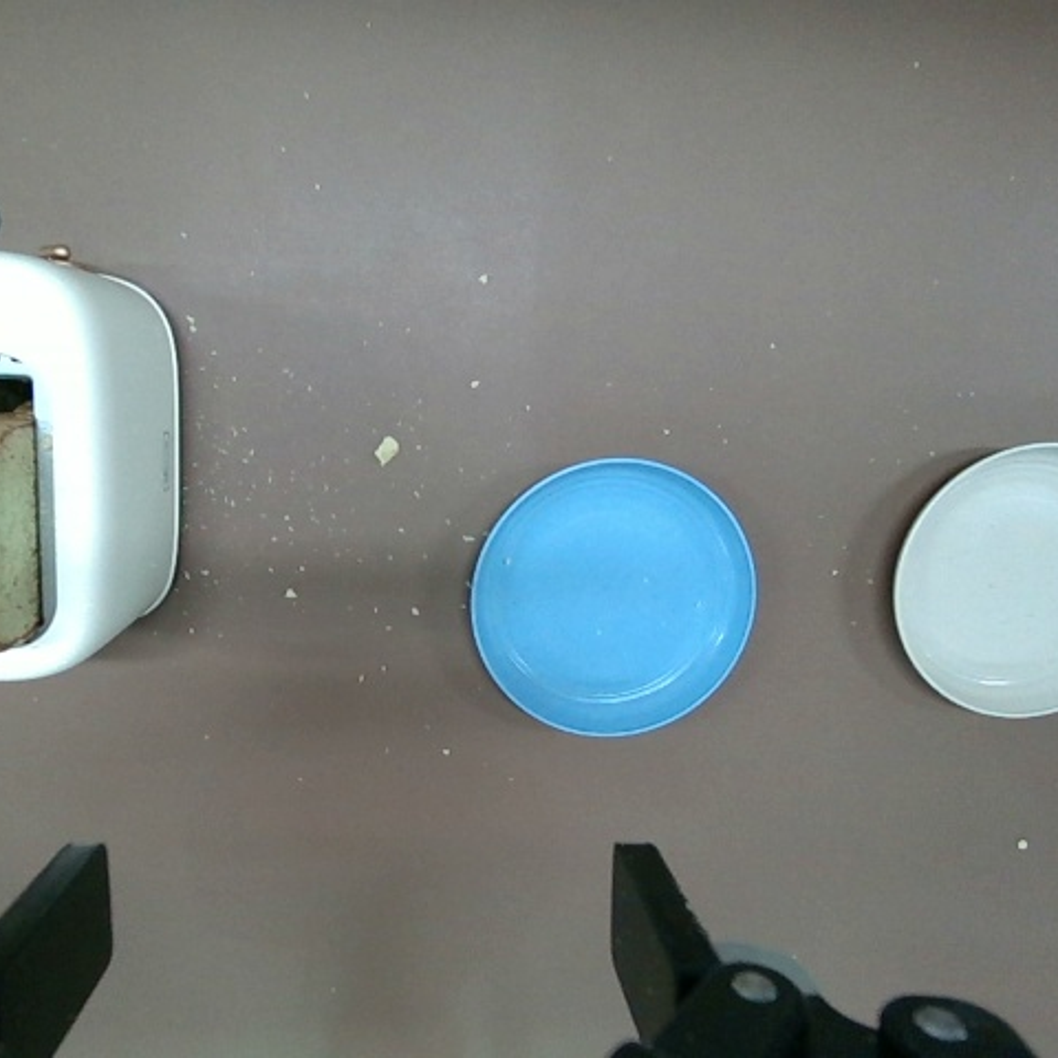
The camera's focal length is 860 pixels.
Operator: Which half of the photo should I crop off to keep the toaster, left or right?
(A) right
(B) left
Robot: A
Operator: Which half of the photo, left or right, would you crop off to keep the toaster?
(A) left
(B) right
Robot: B
